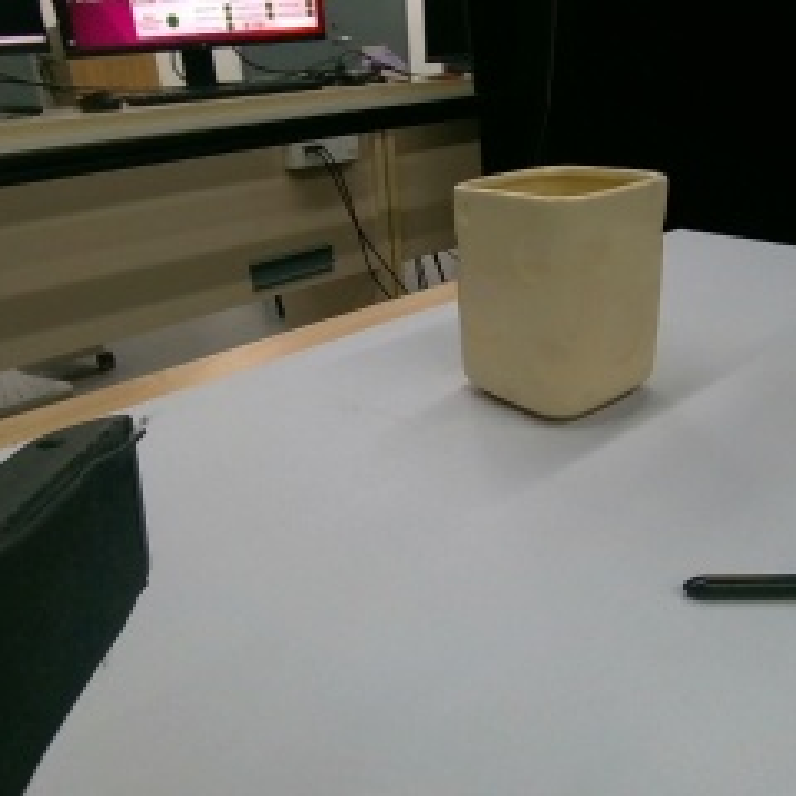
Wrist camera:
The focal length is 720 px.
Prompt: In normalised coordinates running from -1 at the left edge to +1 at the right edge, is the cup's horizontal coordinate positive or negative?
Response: positive

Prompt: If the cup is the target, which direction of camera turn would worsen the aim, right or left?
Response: left

